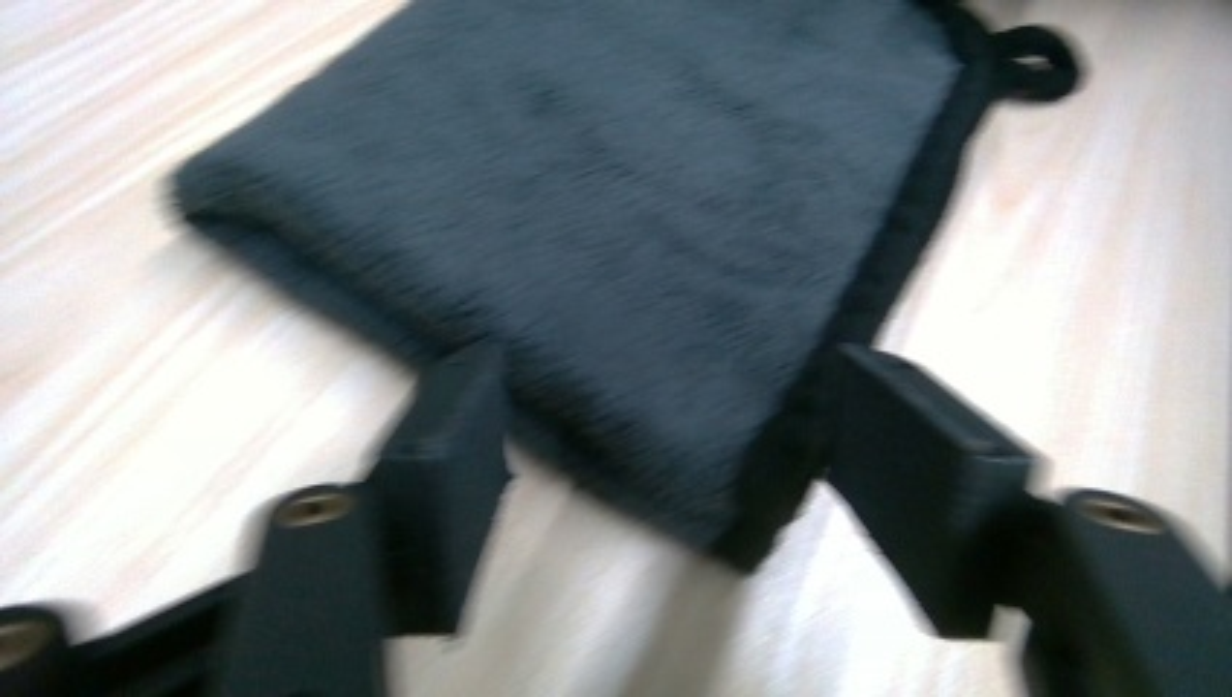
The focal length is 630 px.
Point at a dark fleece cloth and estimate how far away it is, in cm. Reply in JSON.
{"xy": [582, 181], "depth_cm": 15.8}
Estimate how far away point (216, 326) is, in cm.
13.7
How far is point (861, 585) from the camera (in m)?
0.125
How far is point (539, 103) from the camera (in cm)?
17.0
